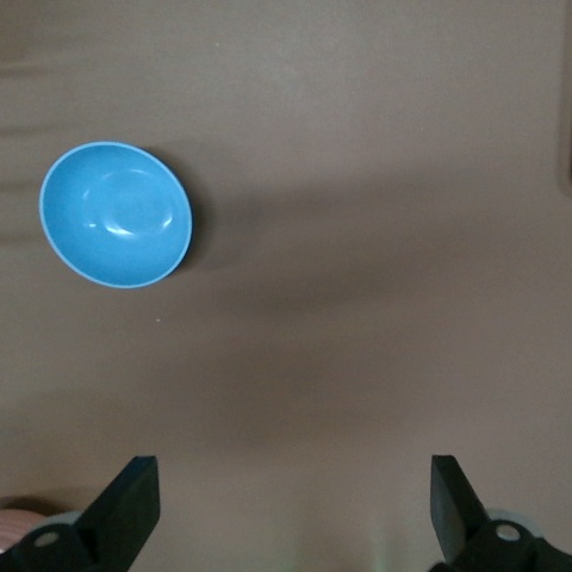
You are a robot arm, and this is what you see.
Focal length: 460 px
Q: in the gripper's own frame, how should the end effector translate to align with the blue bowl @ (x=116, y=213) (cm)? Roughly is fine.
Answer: left: 20 cm; up: 11 cm
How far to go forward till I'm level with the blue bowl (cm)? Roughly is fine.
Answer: 31 cm
